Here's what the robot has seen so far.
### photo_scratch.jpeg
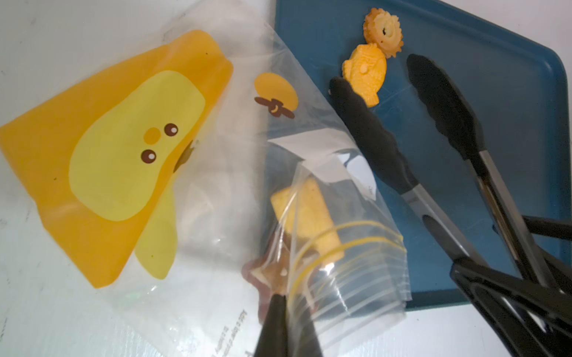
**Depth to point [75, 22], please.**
Approximately 14.9 centimetres

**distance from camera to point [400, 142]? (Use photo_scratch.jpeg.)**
Approximately 22.0 centimetres

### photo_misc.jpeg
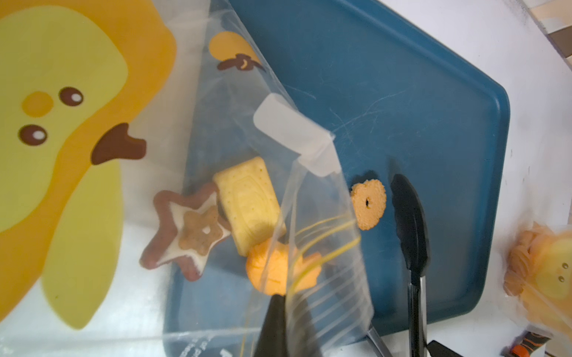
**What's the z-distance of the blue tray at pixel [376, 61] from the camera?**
Approximately 21.0 centimetres

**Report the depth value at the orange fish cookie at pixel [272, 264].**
Approximately 15.6 centimetres

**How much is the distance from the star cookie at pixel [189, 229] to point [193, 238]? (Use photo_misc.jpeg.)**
Approximately 0.6 centimetres

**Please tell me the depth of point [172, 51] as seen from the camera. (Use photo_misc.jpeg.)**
Approximately 14.1 centimetres

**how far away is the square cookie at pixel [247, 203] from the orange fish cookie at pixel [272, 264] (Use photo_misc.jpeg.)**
Approximately 3.9 centimetres

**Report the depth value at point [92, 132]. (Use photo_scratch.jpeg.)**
Approximately 13.7 centimetres

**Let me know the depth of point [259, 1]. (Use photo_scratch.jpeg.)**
Approximately 18.6 centimetres

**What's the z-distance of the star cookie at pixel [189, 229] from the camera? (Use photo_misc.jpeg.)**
Approximately 15.3 centimetres

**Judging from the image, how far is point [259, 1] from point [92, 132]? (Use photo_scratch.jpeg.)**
Approximately 14.5 centimetres

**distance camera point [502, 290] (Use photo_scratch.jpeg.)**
Approximately 13.7 centimetres

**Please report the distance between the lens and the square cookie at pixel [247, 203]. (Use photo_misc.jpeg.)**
Approximately 15.7 centimetres

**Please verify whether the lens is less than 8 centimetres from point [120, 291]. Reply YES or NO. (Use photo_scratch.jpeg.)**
NO

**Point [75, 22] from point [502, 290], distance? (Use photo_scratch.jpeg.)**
Approximately 28.9 centimetres

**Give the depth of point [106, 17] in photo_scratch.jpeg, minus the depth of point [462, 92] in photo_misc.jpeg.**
-12.0 centimetres

